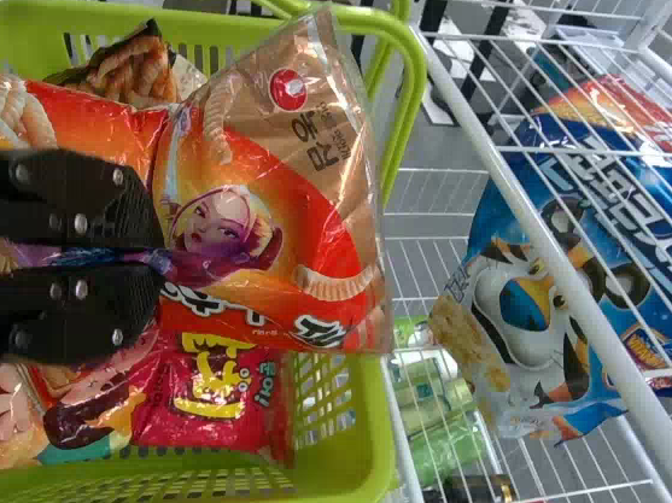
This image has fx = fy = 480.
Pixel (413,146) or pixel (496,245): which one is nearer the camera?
The nearer one is pixel (496,245).
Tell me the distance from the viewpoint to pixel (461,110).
Depth: 33.2 cm.
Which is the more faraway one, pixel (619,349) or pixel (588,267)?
Pixel (588,267) is farther.
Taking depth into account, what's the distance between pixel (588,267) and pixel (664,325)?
~7.2 cm
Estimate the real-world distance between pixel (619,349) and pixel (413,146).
Roughly 196.0 cm in a straight line.
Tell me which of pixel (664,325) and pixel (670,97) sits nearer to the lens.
Pixel (664,325).
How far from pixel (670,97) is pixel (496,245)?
Close to 20.4 cm.
